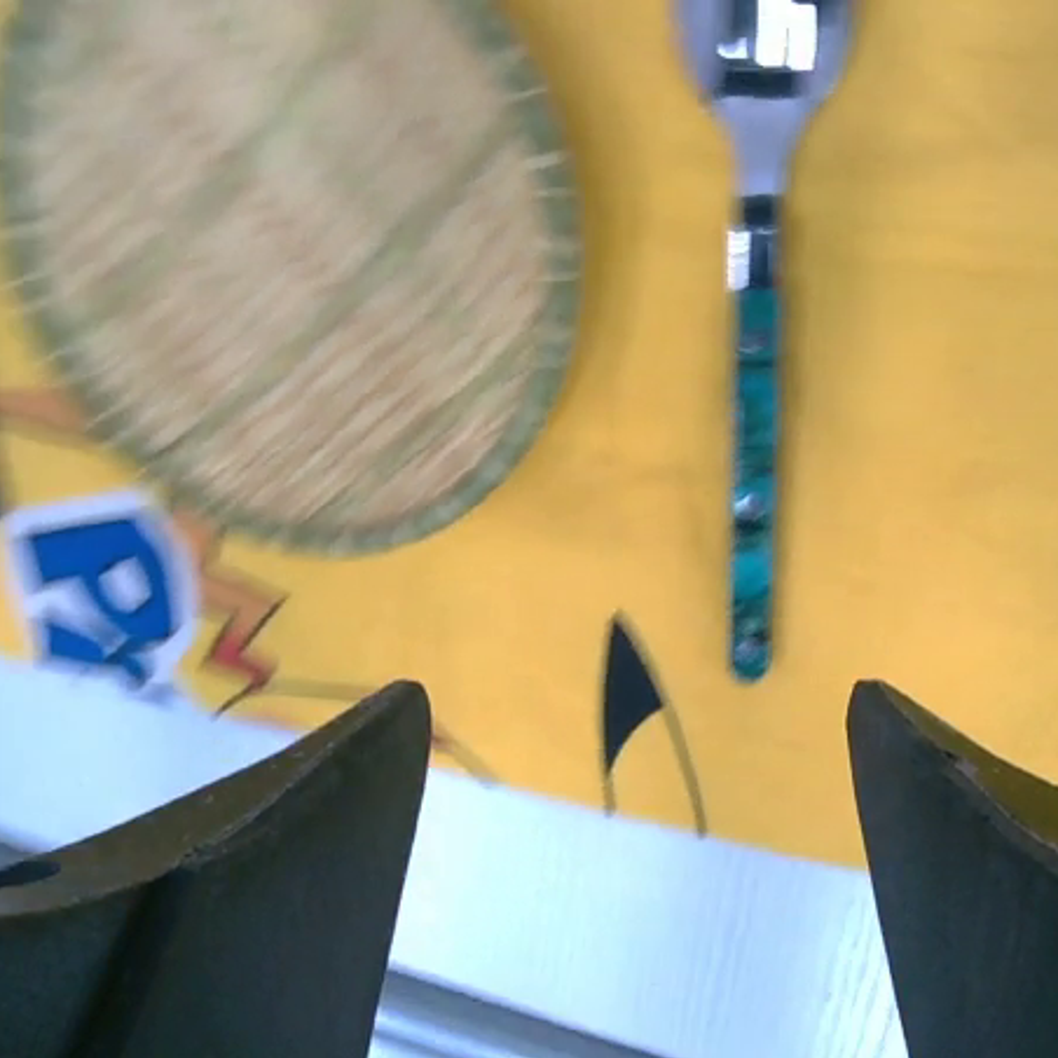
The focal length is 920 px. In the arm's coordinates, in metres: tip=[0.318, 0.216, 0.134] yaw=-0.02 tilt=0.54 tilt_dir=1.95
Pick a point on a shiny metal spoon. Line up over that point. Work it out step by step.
Shiny metal spoon: pixel (766, 59)
Spot straight below the gripper: (739, 489)
Error right in the image ≈ 0.003 m
Error up in the image ≈ 0.106 m
Image right, in the arm's axes = (cos(yaw), sin(yaw)) = (cos(-0.02), sin(-0.02)) = (1.000, -0.020)
Image up, in the arm's axes = (-sin(yaw), cos(yaw)) = (0.020, 1.000)
Move = error right × image right + error up × image up = 0.003 × (1.000, -0.020) + 0.106 × (0.020, 1.000) = (0.005, 0.106) m
Goal = tip + move = (0.318, 0.216) + (0.005, 0.106) = (0.323, 0.322) m
Distance to move = √(0.005² + 0.106²) = 0.106 m
Lined up to begin with (within 0.02 m)? 0.106 ≥ 0.02, so no
